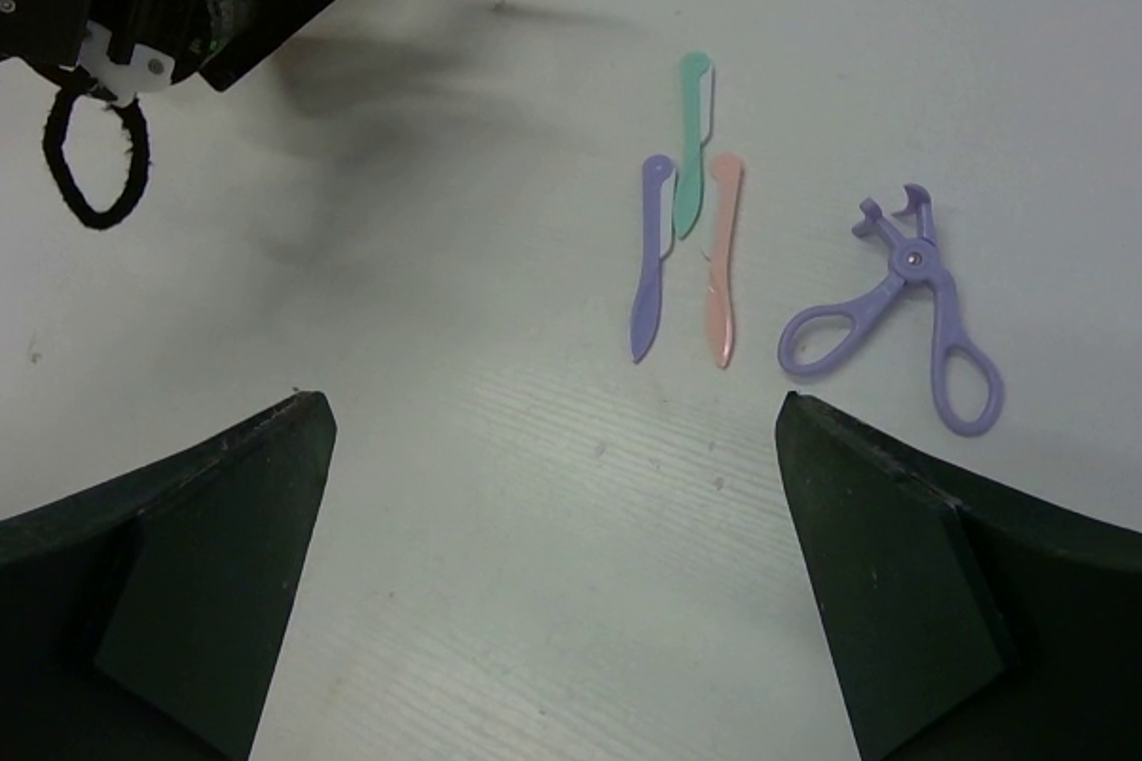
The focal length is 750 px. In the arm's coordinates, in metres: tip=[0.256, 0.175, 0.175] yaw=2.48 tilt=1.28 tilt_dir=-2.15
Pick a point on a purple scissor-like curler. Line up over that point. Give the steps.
Purple scissor-like curler: pixel (917, 264)
Where the gripper would land: (681, 523)
Error right in the image ~ 0.104 m
Error up in the image ~ 0.095 m
Image right, in the arm's axes = (cos(yaw), sin(yaw)) = (cos(2.48), sin(2.48)) = (-0.789, 0.614)
Image up, in the arm's axes = (-sin(yaw), cos(yaw)) = (-0.614, -0.789)
Move = error right * image right + error up * image up = 0.104 * (-0.789, 0.614) + 0.095 * (-0.614, -0.789) = (-0.140, -0.011) m
New position = tip + move = (0.256, 0.175) + (-0.140, -0.011) = (0.116, 0.164) m
Length of the move = sqrt((-0.140)**2 + (-0.011)**2) = 0.140 m
Lined up before the move (within 0.02 m)? 0.140 >= 0.02, so no
